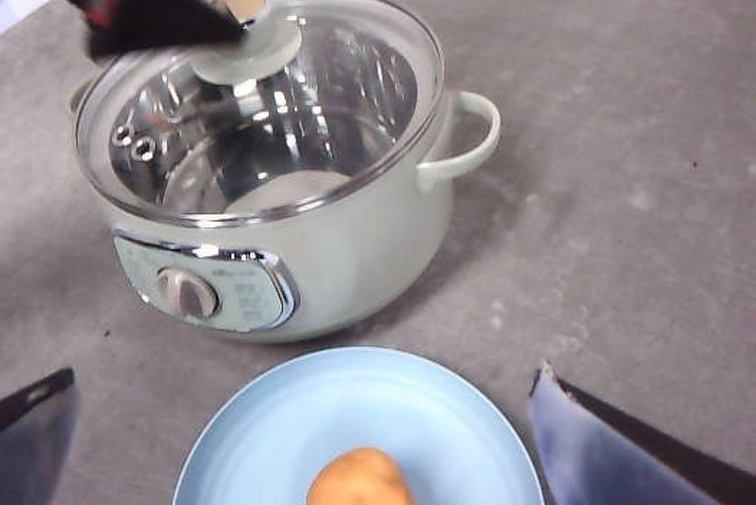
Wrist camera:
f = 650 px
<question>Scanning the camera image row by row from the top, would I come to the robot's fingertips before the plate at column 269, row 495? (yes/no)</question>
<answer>Yes.</answer>
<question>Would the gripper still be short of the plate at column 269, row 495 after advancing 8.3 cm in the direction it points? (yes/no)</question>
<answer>Yes.</answer>
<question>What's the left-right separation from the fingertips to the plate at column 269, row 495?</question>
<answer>Left: 2.2 cm.</answer>
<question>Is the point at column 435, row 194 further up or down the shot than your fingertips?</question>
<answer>Up.</answer>
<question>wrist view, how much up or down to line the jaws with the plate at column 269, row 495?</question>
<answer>Down: 19.3 cm.</answer>
